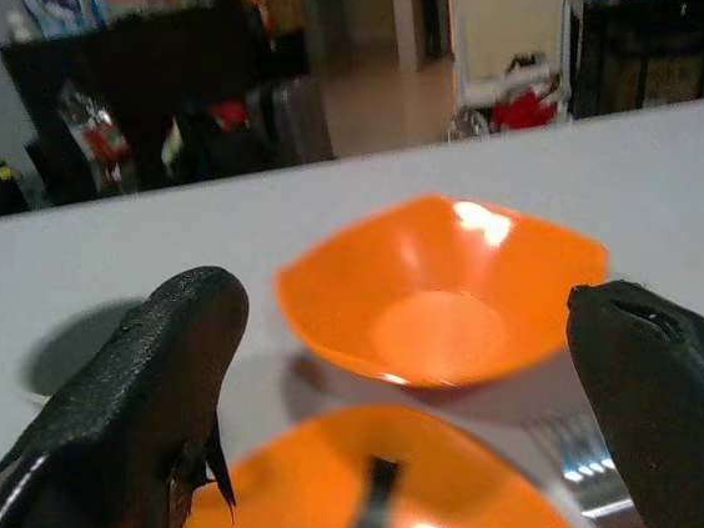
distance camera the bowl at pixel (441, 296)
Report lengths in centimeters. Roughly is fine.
About 38cm.
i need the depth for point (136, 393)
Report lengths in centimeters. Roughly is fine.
About 6cm.
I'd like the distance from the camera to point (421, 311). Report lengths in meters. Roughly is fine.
About 0.37m.
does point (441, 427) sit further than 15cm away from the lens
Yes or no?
Yes.
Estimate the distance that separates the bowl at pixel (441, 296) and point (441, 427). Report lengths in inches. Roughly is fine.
About 5in.
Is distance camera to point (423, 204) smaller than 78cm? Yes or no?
Yes.
